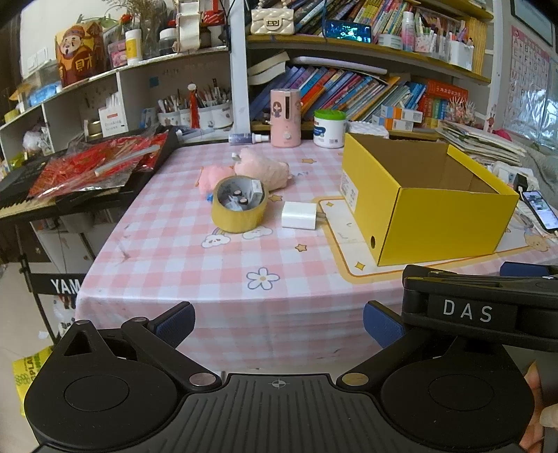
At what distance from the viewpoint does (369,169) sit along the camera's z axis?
1.109 feet

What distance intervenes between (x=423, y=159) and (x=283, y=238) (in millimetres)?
336

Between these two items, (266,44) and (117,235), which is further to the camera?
(266,44)

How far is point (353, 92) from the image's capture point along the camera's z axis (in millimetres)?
747

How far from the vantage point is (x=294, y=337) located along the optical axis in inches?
13.41

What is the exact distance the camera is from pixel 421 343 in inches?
2.98

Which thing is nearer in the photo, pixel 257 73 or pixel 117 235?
pixel 117 235

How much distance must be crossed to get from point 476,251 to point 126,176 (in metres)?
0.66

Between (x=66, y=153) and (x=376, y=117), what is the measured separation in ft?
3.39

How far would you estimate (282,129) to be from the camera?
663 mm

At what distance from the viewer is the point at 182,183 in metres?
0.54

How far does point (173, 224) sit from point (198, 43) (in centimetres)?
50.9

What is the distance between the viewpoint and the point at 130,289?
0.975 feet

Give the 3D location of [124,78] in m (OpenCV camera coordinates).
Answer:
(-0.531, -0.551, 0.642)

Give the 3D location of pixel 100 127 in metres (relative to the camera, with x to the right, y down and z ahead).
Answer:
(-0.713, -0.448, 0.783)

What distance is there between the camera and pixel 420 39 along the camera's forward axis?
57.4 cm

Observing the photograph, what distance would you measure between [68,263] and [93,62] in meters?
1.01

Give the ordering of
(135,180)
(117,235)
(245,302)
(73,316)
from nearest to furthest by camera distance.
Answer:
(245,302)
(117,235)
(135,180)
(73,316)

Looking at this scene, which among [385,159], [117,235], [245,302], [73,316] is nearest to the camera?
[245,302]

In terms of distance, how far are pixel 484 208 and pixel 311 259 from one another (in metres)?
0.26

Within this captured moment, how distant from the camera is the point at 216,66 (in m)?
0.82

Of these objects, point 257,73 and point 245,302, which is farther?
point 257,73

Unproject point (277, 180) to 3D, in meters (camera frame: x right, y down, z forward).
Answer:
(-0.005, -0.109, 0.468)
